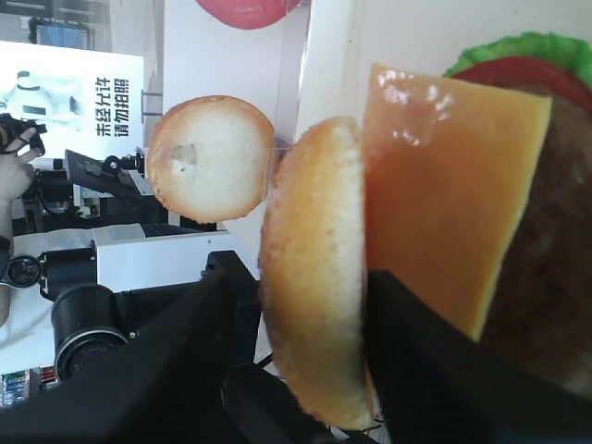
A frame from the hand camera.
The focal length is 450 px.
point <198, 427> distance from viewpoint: 3.6 inches
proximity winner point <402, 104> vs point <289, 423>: point <402, 104>
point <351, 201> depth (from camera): 4.1 inches
